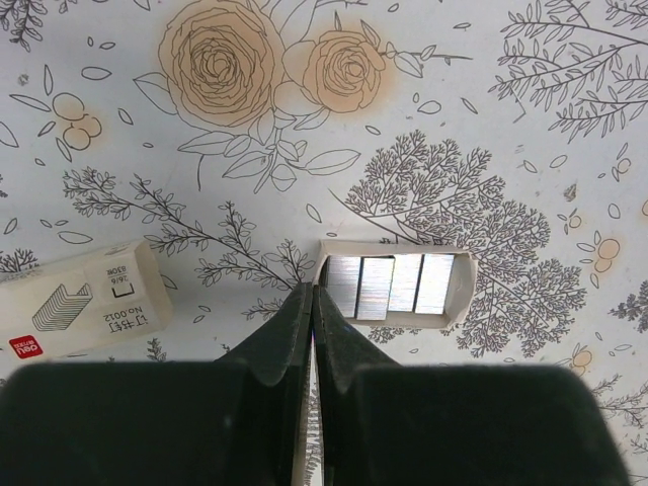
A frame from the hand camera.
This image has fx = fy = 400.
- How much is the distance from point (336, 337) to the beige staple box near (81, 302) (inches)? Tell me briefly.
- Approximately 3.6 inches.
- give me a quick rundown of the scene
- A black gripper is seen from above over a white surface printed with line-drawn flowers, leaves and branches, some tinted orange. An open tray of silver staple strips sits right by its tips. A cream box with a staple drawing and a small red logo lies on its own to the left.
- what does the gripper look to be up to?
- Probably handling the open tray of staples
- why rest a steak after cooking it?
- So it keeps more of its juices when cut
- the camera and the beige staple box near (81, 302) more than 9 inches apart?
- no
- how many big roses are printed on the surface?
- Two
